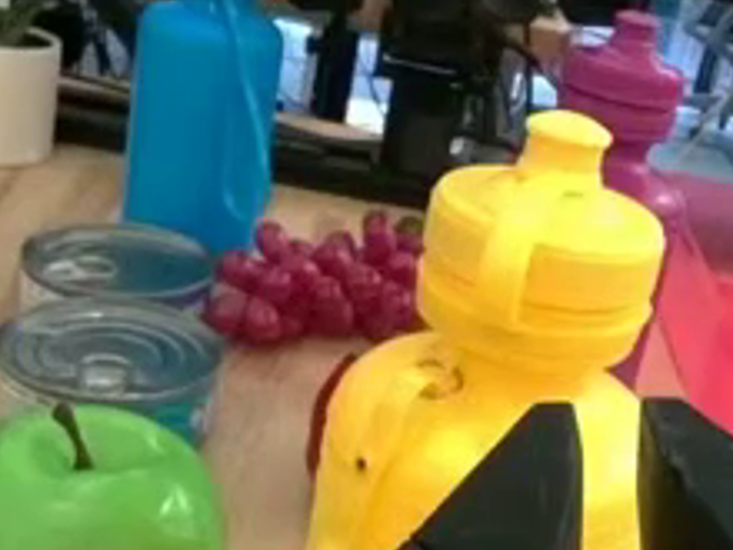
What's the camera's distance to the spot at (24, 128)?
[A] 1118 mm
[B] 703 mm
B
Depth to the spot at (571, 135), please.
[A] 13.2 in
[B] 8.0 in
B
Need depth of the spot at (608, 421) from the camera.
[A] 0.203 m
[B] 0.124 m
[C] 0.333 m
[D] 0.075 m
A
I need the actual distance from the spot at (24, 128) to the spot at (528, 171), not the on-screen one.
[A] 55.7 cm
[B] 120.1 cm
A
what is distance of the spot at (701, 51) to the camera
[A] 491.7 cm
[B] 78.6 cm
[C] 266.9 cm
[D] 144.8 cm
A
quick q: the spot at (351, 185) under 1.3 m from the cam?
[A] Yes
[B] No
A
